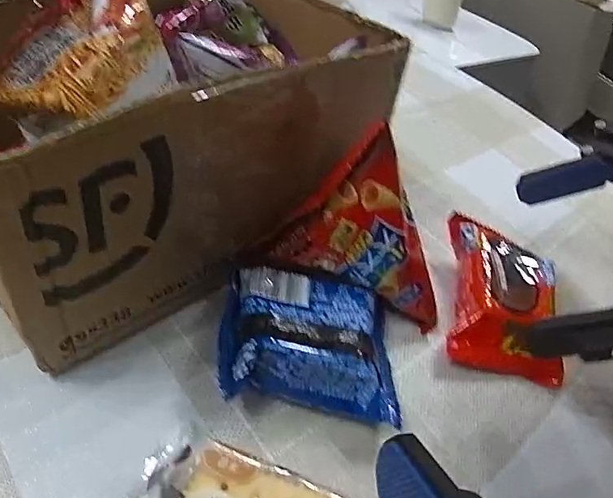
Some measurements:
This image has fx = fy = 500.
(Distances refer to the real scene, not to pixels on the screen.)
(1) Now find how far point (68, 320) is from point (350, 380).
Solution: About 109 millimetres.
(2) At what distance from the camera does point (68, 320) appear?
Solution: I'd say 167 millimetres.
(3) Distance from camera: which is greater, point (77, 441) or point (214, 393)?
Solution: My answer is point (214, 393).
